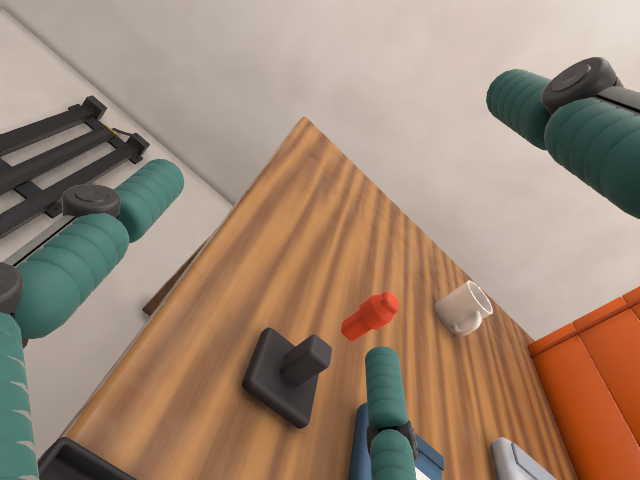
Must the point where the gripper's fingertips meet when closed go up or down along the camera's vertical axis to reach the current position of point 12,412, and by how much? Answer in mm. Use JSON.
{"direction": "down", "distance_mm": 33}

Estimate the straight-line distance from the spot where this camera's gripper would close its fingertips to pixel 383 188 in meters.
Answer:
1.656

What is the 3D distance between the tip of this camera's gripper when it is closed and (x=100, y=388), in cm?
26.0

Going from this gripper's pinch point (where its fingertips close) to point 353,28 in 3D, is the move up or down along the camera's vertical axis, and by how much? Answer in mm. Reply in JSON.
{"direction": "up", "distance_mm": 745}

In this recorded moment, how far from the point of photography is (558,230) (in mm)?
1767

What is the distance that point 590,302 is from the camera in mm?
1913

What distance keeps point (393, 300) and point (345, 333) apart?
0.055 meters

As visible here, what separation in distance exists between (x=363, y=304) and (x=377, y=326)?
0.022 m

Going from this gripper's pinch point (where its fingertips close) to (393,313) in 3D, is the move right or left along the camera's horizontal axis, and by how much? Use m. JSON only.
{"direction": "right", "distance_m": 0.052}

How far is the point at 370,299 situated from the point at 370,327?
0.026m

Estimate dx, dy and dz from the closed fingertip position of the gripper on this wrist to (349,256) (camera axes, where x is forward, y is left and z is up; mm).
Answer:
(565, -40, -34)

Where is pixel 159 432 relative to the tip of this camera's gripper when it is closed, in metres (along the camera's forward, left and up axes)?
(0.156, 0.133, -0.152)

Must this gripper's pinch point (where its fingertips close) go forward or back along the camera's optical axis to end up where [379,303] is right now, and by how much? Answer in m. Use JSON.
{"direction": "forward", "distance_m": 0.199}

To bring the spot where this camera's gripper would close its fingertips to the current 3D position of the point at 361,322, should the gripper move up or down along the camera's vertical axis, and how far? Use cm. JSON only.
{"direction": "down", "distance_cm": 7.9}

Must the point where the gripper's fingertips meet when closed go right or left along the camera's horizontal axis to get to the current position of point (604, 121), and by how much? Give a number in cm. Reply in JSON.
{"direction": "right", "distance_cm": 4.4}

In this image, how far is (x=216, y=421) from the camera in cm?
36.2

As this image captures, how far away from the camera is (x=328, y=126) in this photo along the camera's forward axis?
1.694m

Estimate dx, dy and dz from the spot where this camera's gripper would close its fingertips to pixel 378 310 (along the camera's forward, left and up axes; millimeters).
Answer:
(197, -39, -66)

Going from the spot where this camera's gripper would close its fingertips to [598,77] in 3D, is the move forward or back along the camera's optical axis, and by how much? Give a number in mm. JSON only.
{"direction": "back", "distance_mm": 74}

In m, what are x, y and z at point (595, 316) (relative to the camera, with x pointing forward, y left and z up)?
(1.059, -0.687, -0.191)
